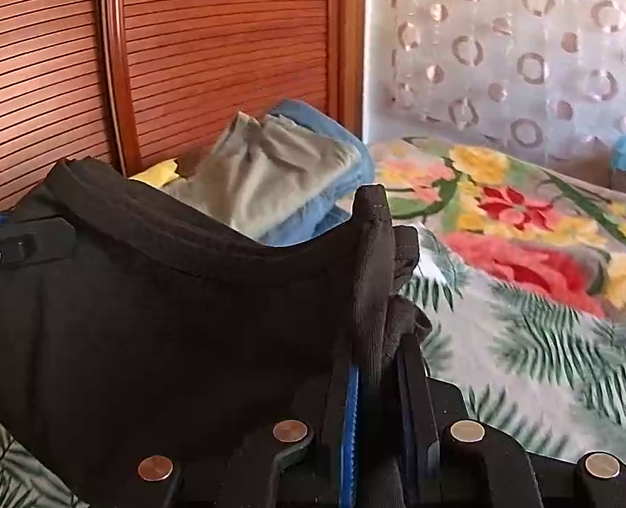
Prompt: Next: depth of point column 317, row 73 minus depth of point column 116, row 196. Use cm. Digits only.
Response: 99.8

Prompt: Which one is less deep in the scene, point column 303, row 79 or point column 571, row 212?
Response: point column 571, row 212

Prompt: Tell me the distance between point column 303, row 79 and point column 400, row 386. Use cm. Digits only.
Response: 120.4

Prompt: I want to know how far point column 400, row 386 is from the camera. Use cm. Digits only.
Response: 9.5

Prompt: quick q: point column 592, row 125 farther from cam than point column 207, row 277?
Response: Yep.

